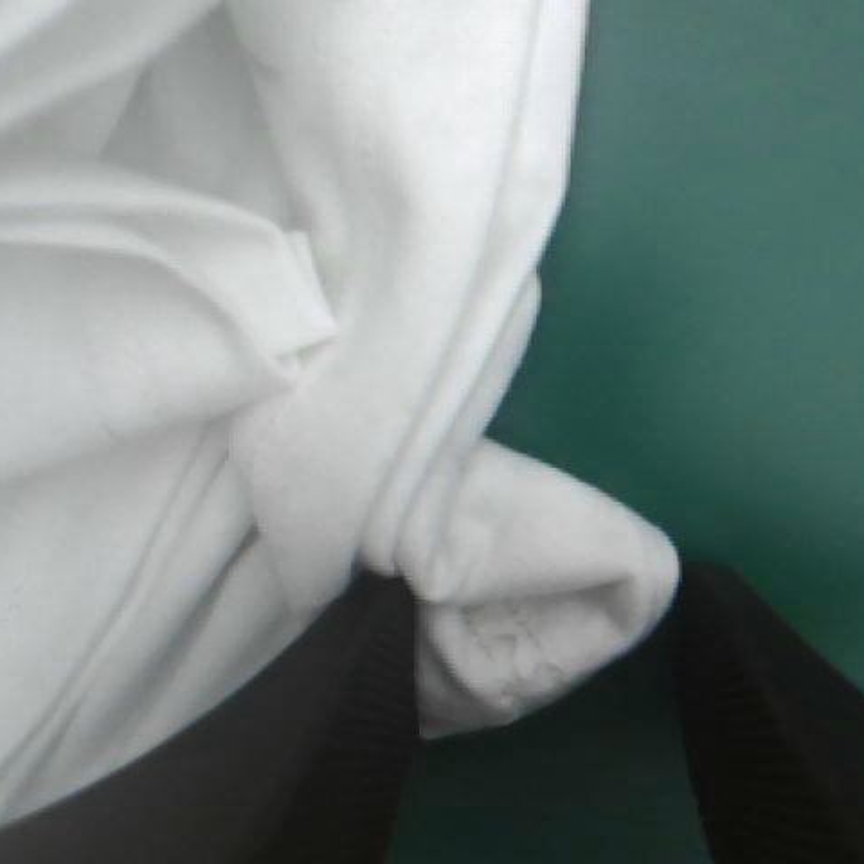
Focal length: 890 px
Quick one: depth of the T-shirt located at column 542, row 596? Roughly is fine. Say it as you would aloud.
=> Twelve centimetres
